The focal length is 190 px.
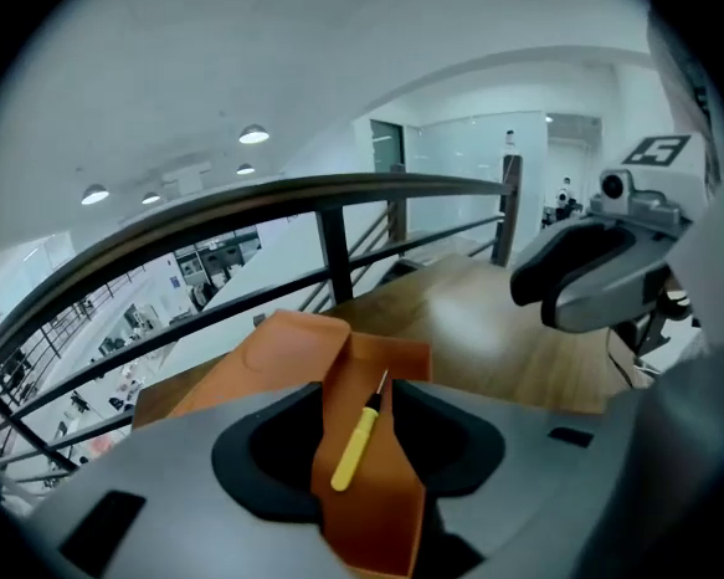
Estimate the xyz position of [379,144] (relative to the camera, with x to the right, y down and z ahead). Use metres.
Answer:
(0.331, -2.731, 3.027)

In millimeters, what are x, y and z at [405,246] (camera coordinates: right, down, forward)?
(147, -146, 619)

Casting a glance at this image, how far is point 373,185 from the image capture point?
1.379ft

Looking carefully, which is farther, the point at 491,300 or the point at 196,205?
the point at 491,300

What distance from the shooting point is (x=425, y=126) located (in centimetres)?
306.2

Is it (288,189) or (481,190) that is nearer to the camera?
(288,189)

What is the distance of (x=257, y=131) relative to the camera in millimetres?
2266

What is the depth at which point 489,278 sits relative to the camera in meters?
0.461

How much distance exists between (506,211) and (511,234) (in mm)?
215

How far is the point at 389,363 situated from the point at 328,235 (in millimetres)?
312

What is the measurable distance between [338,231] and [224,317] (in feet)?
1.080

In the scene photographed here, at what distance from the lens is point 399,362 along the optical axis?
0.821 feet

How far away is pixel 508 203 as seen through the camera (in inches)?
43.26

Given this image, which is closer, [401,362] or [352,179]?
[401,362]

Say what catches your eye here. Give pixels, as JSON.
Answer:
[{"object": "screwdriver", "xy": [358, 439]}]

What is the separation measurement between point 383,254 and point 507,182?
1.334 meters

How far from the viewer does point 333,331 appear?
0.253 metres

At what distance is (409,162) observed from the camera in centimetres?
342.0
